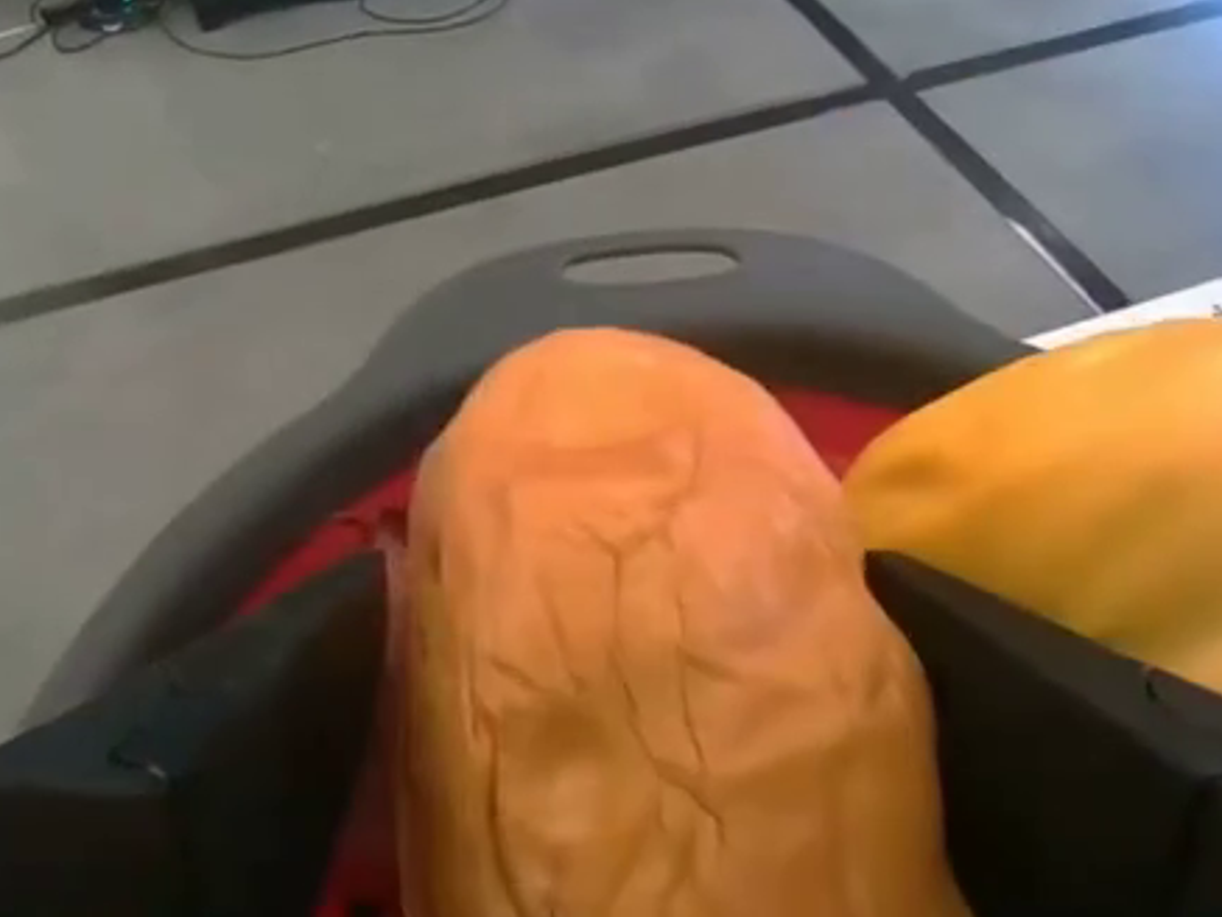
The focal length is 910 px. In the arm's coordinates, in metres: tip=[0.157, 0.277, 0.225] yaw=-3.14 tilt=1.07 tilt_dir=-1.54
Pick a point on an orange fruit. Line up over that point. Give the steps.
Orange fruit: pixel (650, 650)
Where the gripper would land: (641, 592)
Gap right in the picture ≈ -0.001 m
Gap up in the picture ≈ -0.018 m
Picture right, in the arm's axes = (cos(yaw), sin(yaw)) = (cos(-3.14), sin(-3.14)) = (-1.000, -0.002)
Picture up, in the arm's axes = (-sin(yaw), cos(yaw)) = (0.002, -1.000)
Move = gap right × picture right + gap up × picture up = -0.001 × (-1.000, -0.002) + (-0.018) × (0.002, -1.000) = (0.001, 0.018) m
New position = tip + move = (0.157, 0.277) + (0.001, 0.018) = (0.158, 0.295) m
Distance to move = √(0.001² + 0.018²) = 0.018 m
Already lined up (within 0.02 m)? 0.018 < 0.02, so yes
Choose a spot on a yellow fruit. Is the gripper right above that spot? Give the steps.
Yellow fruit: pixel (1198, 524)
Where the gripper would land: (641, 592)
Gap right in the picture ≈ 0.052 m
Gap up in the picture ≈ -0.008 m, after correcting for the viewing angle (in raw pixels, the point is above the landing spot)
Picture right, in the arm's axes = (cos(yaw), sin(yaw)) = (cos(-3.14), sin(-3.14)) = (-1.000, -0.002)
Picture up, in the arm's axes = (-sin(yaw), cos(yaw)) = (0.002, -1.000)
Move = gap right × picture right + gap up × picture up = 0.052 × (-1.000, -0.002) + (-0.008) × (0.002, -1.000) = (-0.052, 0.008) m
New position = tip + move = (0.157, 0.277) + (-0.052, 0.008) = (0.105, 0.285) m
Distance to move = √((-0.052)² + 0.008²) = 0.053 m
Lined up (within 0.02 m)? 0.053 ≥ 0.02, so no
